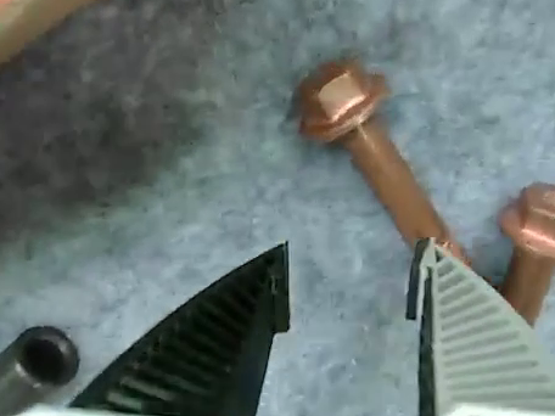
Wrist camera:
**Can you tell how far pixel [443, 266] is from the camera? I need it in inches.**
Close to 4.3in.

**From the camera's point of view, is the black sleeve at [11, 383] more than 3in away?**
Yes.

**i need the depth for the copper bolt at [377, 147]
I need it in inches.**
Approximately 4.6in.

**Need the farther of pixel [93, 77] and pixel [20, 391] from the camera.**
It would be pixel [20, 391].

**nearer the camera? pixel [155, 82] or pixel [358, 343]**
That's pixel [155, 82].

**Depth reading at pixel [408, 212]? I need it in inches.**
About 4.8in from the camera.

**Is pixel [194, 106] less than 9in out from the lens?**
Yes.

